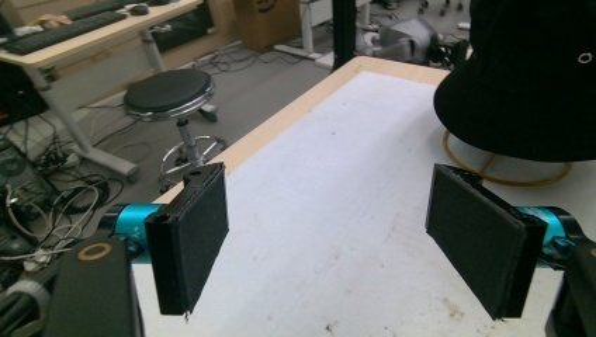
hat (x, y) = <527, 77>
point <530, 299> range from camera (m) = 0.28
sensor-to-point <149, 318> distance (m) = 0.31
